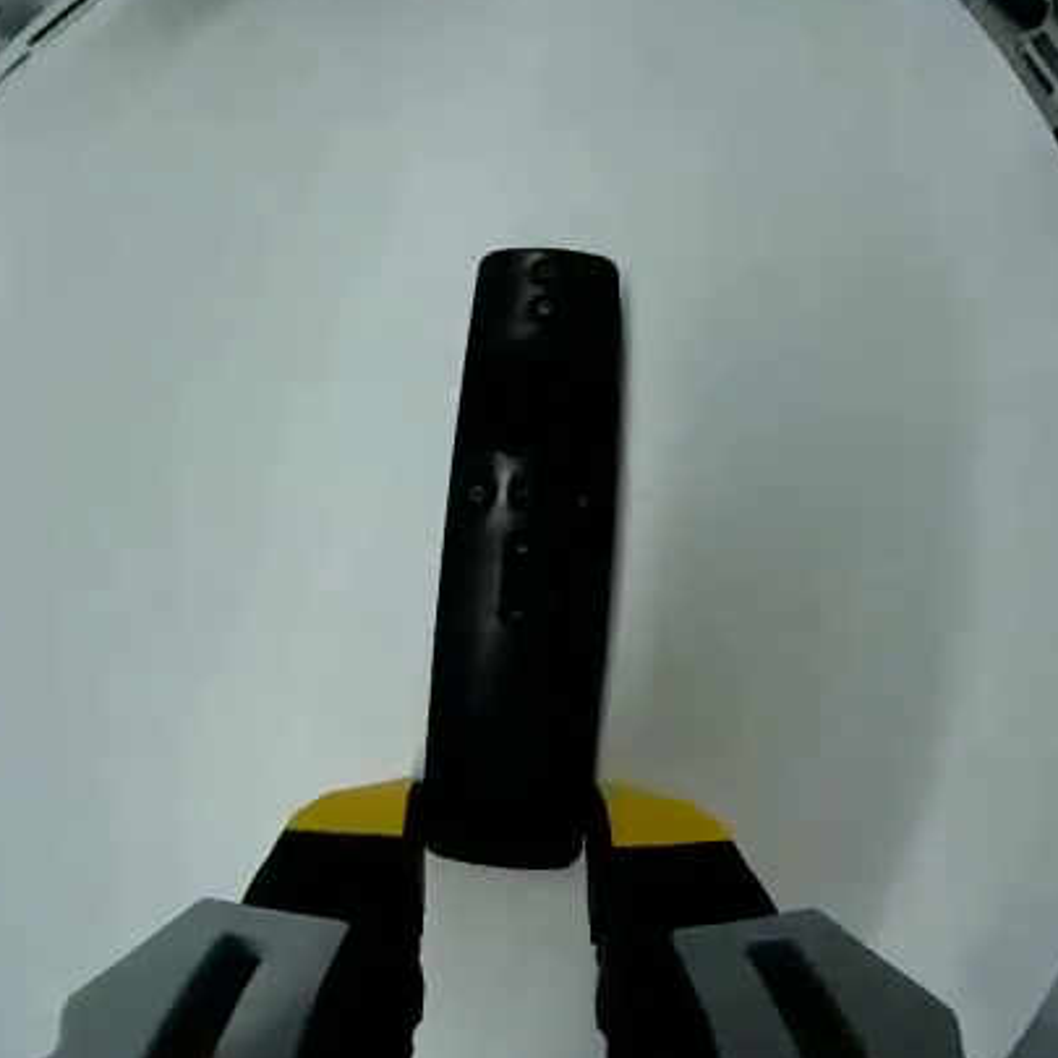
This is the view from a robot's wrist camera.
Give me the width of the long black remote control at <505, 798>, please. (in m) No need to be exact.
Answer:
0.04
The long black remote control at <505, 798> — depth in m? No need to be exact.
Answer:
0.11
